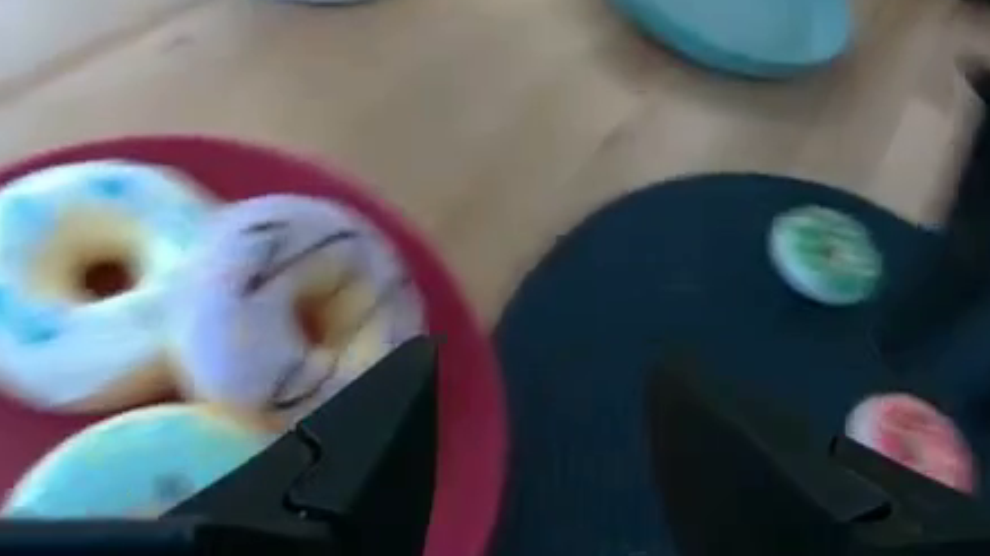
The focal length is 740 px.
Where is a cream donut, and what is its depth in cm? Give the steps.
Location: (64, 252)
Edge pixels: (34, 406), (93, 162)
Apparent size = sqrt((93 - 34)**2 + (406 - 162)**2) = 251 px
Physical size ~ 7.7 cm
Distance from the camera = focal length * physical size / apparent size = 740 * 7.7 / 251 = 22.7 cm
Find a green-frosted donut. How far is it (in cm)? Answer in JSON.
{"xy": [823, 247], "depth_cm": 35.0}
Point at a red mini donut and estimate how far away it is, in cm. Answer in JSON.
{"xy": [898, 426], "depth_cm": 29.9}
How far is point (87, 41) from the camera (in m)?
0.302
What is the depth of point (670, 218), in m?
0.347
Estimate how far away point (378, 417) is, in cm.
7.8
